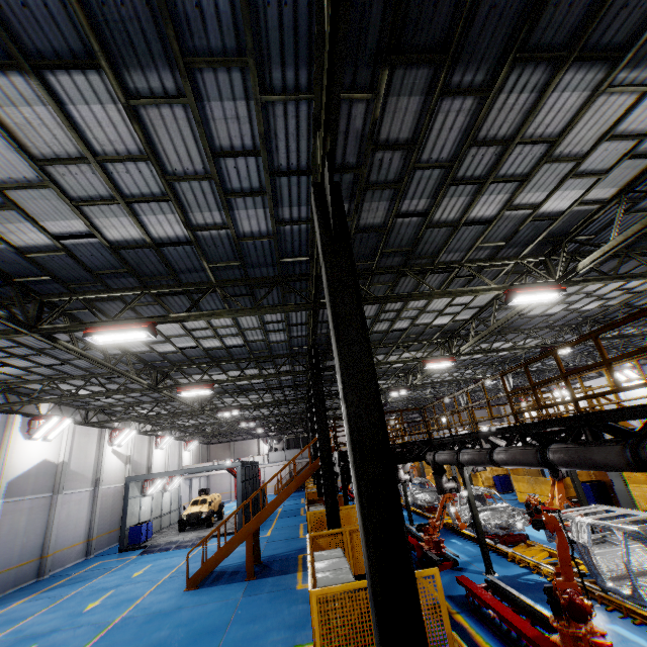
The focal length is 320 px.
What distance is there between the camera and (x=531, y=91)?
5367 millimetres

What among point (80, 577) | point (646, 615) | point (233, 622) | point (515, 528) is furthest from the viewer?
point (80, 577)

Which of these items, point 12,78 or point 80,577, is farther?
point 80,577

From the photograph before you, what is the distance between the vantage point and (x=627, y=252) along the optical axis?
35.1ft

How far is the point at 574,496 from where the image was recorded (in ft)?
54.4

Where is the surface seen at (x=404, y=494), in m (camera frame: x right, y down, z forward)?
(4.55, 9.58, 18.08)

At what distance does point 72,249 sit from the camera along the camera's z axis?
7461mm

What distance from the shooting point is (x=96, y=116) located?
4867 millimetres

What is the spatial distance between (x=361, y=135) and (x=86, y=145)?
14.9 ft

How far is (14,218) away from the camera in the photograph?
21.1 feet

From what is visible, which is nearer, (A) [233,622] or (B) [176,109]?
(B) [176,109]

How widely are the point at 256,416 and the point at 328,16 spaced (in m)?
36.0

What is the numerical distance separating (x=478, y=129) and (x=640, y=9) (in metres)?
2.26

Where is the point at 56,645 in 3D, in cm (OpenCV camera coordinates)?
(-781, 940, 945)

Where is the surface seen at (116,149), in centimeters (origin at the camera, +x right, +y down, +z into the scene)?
(-343, -290, 538)

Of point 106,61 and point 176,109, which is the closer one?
point 106,61

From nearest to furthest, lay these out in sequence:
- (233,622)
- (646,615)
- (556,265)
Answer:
(646,615), (233,622), (556,265)

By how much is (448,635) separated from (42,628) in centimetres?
1392

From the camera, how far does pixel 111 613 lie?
11.3 meters

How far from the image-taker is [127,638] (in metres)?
9.27

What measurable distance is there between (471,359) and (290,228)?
774 inches

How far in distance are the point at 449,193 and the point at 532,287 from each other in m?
4.68

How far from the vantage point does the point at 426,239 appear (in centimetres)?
887
